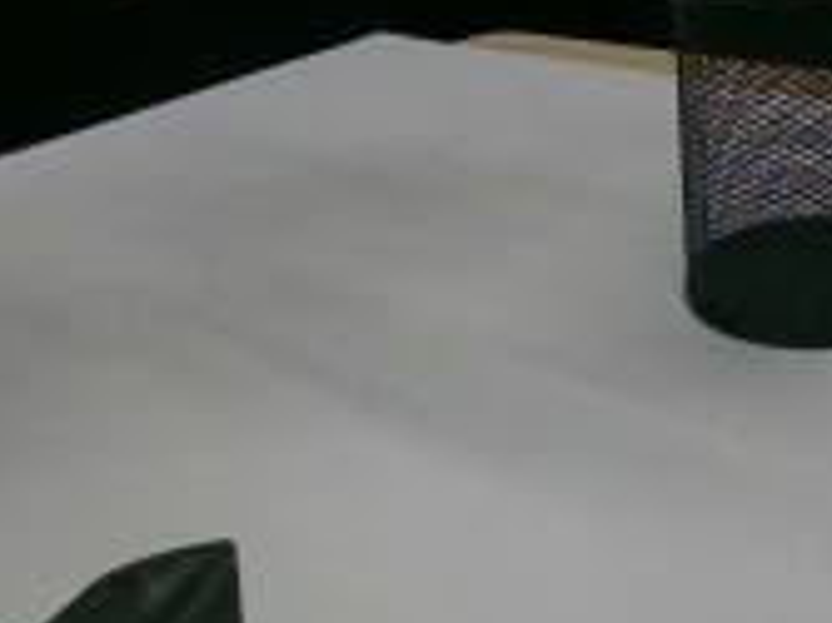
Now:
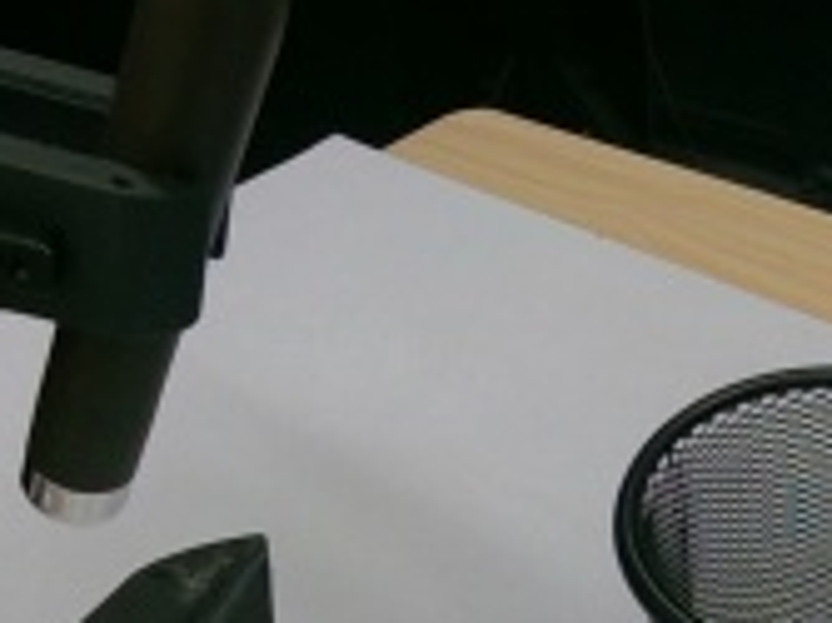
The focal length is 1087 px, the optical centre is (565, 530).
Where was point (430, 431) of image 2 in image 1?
[476, 161]
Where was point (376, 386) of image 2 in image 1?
[427, 144]
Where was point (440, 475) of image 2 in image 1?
[486, 180]
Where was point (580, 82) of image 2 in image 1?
hidden
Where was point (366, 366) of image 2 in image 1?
[418, 135]
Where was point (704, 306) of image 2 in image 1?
hidden
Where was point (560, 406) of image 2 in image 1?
[586, 143]
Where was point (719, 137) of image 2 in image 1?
hidden
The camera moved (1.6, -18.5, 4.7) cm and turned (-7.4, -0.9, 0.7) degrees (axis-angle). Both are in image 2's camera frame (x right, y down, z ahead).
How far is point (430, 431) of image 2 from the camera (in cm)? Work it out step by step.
Same point in image 1: (476, 161)
Lens distortion: small
Without the rotation = (476, 161) rotated by (7.4, 0.9, -0.7) degrees = (483, -2)
Disparity in y = -2 - 431 = -433 px
Pixels from centre = -2 - 530 = -532 px
Depth = (focal length × move down - pixels from centre × move ahead) / disparity = (1087 × (-18.5) - (-532) × 4.7) / (-433) = (-20109.5 - (-2500.4)) / (-433) = -17609.1 / (-433) = 40.7 cm
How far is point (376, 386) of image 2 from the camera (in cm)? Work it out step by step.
Same point in image 1: (427, 144)
Lens distortion: small
Without the rotation = (427, 144) rotated by (7.4, 0.9, -0.7) degrees = (431, -20)
Disparity in y = -20 - 386 = -406 px
Pixels from centre = -20 - 530 = -550 px
Depth = (focal length × move down - pixels from centre × move ahead) / disparity = (1087 × (-18.5) - (-550) × 4.7) / (-406) = (-20109.5 - (-2585)) / (-406) = -17524.5 / (-406) = 43.2 cm
